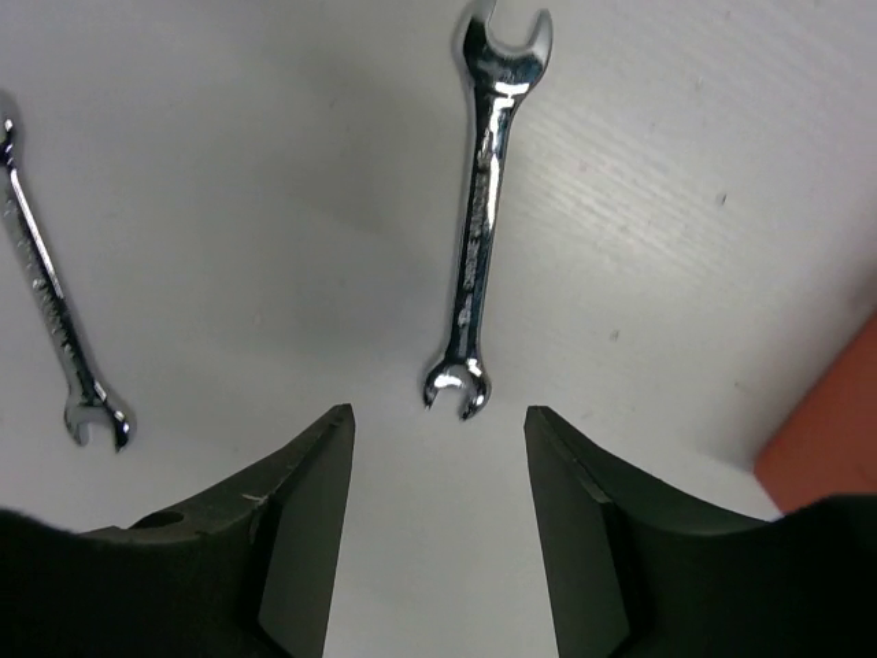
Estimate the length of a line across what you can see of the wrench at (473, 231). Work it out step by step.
Actual size: about 13.0 cm
Opposite edges: (446, 389), (506, 47)
Apparent size = sqrt((506 - 446)^2 + (389 - 47)^2) = 347 px
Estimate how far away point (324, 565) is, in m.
0.114
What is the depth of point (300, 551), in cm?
9.5
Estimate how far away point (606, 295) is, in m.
0.212
